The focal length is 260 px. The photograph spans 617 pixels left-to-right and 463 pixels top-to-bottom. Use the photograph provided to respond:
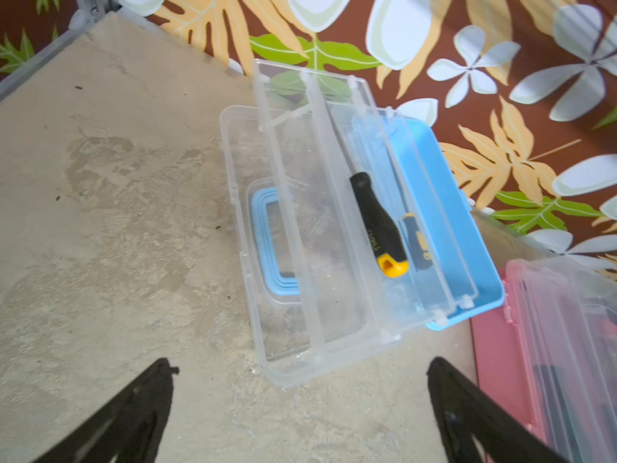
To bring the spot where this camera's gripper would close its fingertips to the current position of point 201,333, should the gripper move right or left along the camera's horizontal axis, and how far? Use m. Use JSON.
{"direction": "left", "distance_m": 0.102}

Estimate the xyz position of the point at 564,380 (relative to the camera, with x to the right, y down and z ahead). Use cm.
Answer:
(27.6, 15.0, 28.5)

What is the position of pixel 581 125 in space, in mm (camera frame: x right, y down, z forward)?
(390, -142, 375)

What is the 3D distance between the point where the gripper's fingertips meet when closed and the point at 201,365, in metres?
0.188

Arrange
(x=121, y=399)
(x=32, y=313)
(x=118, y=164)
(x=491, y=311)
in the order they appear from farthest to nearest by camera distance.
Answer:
(x=491, y=311) > (x=118, y=164) > (x=32, y=313) > (x=121, y=399)

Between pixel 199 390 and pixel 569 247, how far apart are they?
0.777 m

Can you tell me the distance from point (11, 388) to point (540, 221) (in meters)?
0.799

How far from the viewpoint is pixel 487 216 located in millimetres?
561

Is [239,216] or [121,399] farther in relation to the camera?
[239,216]

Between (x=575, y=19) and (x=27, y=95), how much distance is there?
23.46 inches

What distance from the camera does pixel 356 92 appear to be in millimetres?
275

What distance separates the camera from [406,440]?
11.62 inches

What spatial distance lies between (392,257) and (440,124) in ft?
1.054

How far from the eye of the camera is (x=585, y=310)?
334 mm

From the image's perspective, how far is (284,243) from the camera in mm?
321

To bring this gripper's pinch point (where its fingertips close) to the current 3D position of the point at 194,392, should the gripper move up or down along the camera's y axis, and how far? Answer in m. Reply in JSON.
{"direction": "down", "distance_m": 0.086}

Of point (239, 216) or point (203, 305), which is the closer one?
point (203, 305)

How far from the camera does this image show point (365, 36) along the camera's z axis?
344mm

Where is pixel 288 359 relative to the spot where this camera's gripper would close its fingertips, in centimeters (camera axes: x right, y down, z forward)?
(-2.0, 7.7, 17.8)

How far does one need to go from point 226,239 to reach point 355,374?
0.206 meters

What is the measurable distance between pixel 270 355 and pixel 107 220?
0.207 m

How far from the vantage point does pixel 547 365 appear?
298 mm

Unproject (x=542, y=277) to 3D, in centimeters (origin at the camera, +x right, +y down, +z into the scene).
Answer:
(30.6, 5.6, 34.6)

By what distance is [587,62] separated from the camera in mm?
317

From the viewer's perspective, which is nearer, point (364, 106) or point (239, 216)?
point (364, 106)

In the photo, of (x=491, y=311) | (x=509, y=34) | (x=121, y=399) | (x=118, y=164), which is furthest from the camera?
(x=491, y=311)

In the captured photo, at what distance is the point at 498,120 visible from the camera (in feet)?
1.303
